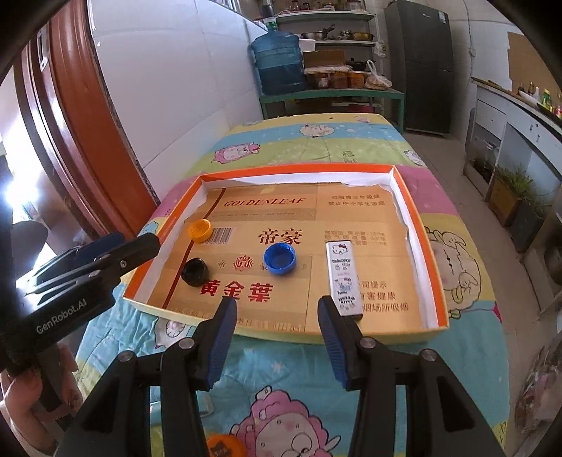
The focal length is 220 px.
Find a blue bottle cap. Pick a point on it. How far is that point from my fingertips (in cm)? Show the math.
Where the fingertips would meet: at (280, 305), depth ~ 12.9 cm
Blue bottle cap: at (280, 257), depth ~ 21.6 cm
Ahead = object depth - fingertip depth = 21.6 - 12.9 = 8.7 cm
Right of the fingertips ~ 0.0 cm
Down from the fingertips ~ -2.4 cm
Distance = sqrt(ahead**2 + right**2 + down**2) = sqrt(8.7**2 + 0.0**2 + (-2.4)**2) = 9.0 cm
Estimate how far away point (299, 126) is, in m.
0.518
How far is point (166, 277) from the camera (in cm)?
23.2
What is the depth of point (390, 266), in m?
0.191
